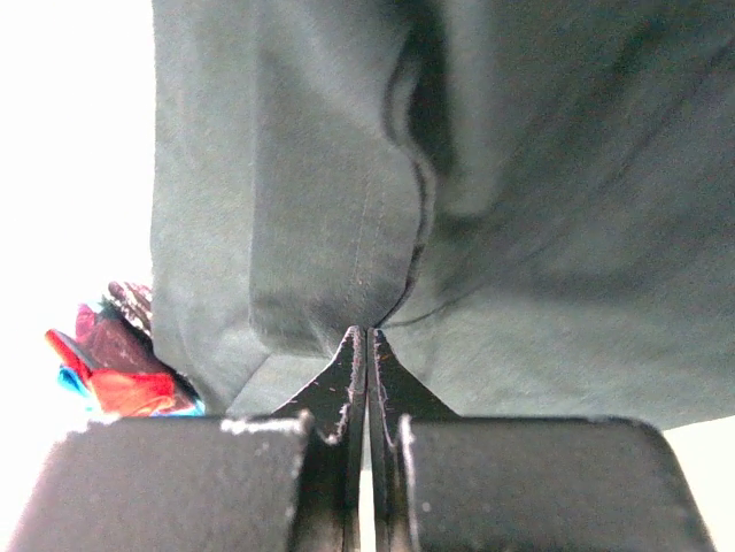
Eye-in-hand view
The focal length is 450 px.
Depth to point (234, 255), please. -> around 26.3 centimeters
Taking depth into account, what's the distance between point (234, 255) and point (482, 75)? -> around 19.1 centimeters
Point (528, 269) — depth? -> around 12.9 centimeters
When you look at this photo, can you tell me which of the two, point (240, 153) or point (616, 207), is positioned farther away from the camera that took it? -> point (240, 153)
Point (308, 156) — depth? -> around 16.1 centimeters
Distance of point (481, 54) from the lens? -> around 10.6 centimeters
I'm wondering how far point (481, 54) is from point (616, 207). -> around 4.9 centimeters
Check whether the distance from the camera to point (482, 75) exceeds 6 centimeters. -> yes
